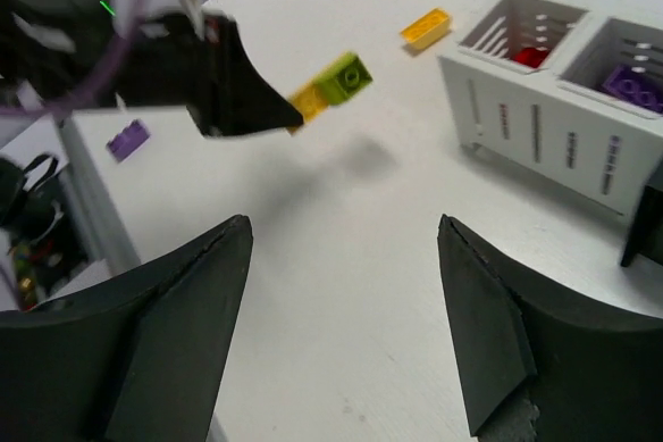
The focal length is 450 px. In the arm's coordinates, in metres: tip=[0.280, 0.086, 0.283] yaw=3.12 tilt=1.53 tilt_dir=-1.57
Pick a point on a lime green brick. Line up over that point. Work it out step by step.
Lime green brick: at (346, 77)
Spot straight below the gripper: (459, 387)
Error right in the picture ≈ -0.063 m
Error up in the picture ≈ 0.257 m
Picture right, in the arm's axes = (cos(yaw), sin(yaw)) = (cos(3.12), sin(3.12)) = (-1.000, 0.022)
Picture up, in the arm's axes = (-sin(yaw), cos(yaw)) = (-0.022, -1.000)
Move = error right × picture right + error up × picture up = -0.063 × (-1.000, 0.022) + 0.257 × (-0.022, -1.000) = (0.057, -0.258) m
Target = tip + move = (0.280, 0.086) + (0.057, -0.258) = (0.337, -0.172) m
Distance to move = √(0.057² + (-0.258)²) = 0.264 m
Lined up already (within 0.02 m)? 0.264 ≥ 0.02, so no
